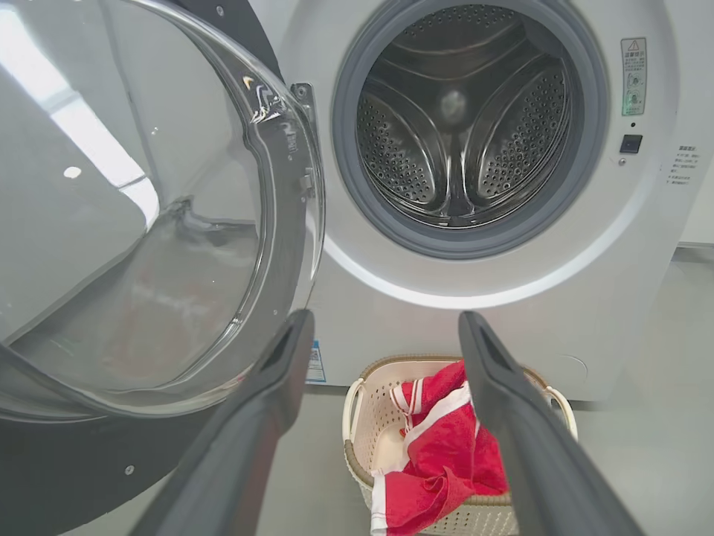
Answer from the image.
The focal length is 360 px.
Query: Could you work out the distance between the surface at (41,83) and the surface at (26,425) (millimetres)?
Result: 185 millimetres
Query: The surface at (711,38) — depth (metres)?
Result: 0.325 metres
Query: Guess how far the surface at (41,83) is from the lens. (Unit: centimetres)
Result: 18.7 centimetres
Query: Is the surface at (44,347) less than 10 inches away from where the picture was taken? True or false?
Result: true
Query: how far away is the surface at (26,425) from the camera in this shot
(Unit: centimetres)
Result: 21.4 centimetres
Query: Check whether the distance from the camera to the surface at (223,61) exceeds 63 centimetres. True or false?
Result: false
